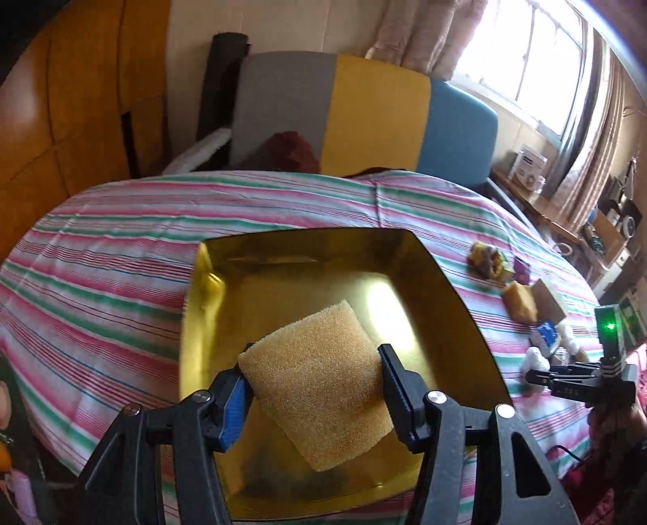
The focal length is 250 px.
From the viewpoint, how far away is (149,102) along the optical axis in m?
0.742

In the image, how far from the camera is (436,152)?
32.78 inches

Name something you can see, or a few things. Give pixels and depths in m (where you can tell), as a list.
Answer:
- yellow sponge (319, 387): 0.093 m
- window (525, 53)
- tan sponge block (519, 306): 0.308 m
- big gold box (210, 282): 0.282 m
- gold-lined box (323, 258): 0.331 m

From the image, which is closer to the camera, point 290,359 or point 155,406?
point 290,359

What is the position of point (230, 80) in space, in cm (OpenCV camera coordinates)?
(-36.2, -83.6, 73.0)

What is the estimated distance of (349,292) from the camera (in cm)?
30.6

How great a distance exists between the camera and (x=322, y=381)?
9.4 centimetres

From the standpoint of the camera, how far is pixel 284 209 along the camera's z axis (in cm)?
40.9

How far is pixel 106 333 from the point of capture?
0.215 m

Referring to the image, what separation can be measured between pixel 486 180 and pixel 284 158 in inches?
35.18

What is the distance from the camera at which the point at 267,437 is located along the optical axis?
18.3cm

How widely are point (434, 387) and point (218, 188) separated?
1.602 feet

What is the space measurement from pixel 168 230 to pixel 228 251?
151mm

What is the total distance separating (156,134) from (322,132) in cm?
85.9

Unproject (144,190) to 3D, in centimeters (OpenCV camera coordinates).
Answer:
(-38.8, -20.5, 42.8)

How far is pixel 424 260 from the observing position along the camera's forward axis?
0.292 m

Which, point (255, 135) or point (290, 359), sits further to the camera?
point (255, 135)

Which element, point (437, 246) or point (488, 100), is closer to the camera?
point (437, 246)
